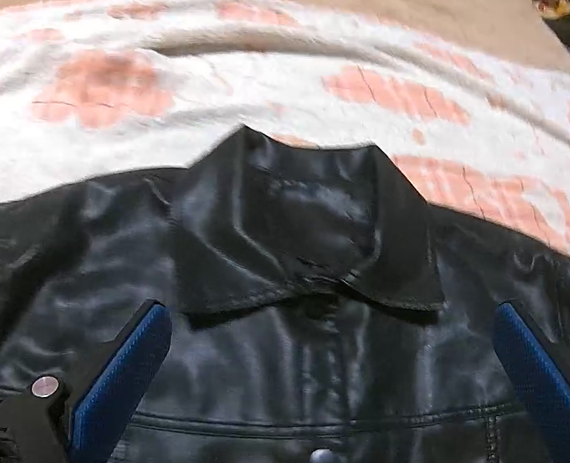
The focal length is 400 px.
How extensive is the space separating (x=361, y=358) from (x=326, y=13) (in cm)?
42.7

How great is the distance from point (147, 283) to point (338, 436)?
15.0cm

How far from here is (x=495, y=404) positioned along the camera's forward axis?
0.234 m

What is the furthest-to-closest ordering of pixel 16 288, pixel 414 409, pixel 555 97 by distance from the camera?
pixel 555 97, pixel 414 409, pixel 16 288

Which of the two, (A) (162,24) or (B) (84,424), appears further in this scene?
(A) (162,24)

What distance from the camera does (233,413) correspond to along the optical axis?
0.707ft

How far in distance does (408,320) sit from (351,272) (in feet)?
0.178

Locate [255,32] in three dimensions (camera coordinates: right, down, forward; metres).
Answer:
(-0.036, -0.212, 0.390)

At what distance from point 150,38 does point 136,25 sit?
0.034 metres

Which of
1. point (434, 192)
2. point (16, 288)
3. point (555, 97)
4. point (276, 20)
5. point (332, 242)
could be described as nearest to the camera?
point (16, 288)

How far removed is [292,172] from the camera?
317mm

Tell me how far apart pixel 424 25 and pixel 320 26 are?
0.766ft

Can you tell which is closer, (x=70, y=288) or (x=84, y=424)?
(x=84, y=424)

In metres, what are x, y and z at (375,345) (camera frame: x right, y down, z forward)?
(0.058, 0.076, 0.251)

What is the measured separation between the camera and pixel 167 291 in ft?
0.790

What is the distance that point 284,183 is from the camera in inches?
12.11

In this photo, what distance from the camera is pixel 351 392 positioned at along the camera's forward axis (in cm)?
23.3

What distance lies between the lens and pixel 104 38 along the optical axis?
13.36 inches

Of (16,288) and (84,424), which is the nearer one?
(84,424)

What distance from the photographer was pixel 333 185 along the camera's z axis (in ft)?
1.026

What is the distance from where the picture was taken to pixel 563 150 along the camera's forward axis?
1.430ft

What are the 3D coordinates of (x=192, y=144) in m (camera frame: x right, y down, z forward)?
(-0.078, -0.071, 0.319)

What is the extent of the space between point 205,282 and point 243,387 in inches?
2.64
